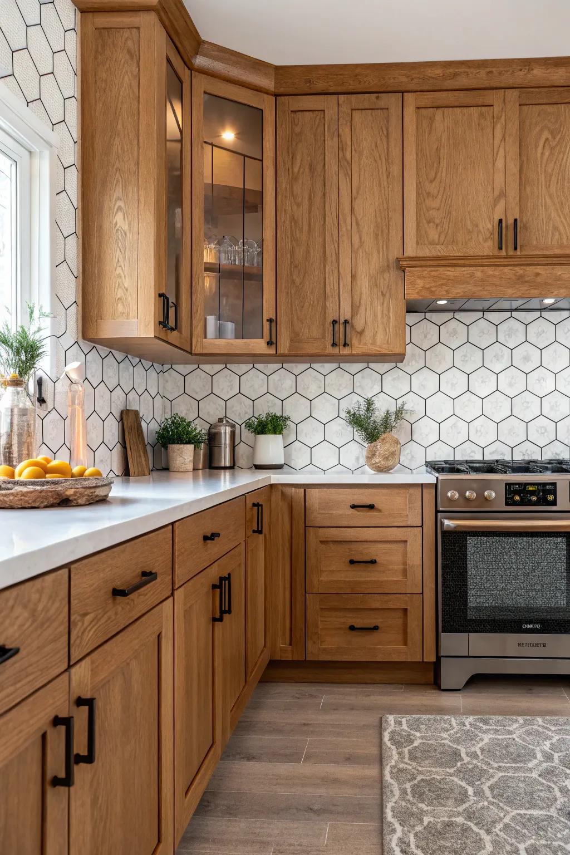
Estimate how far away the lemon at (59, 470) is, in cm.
157.8
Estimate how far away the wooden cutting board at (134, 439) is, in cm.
277.0
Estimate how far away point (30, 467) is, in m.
1.532
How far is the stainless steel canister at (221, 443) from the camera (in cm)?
325.2
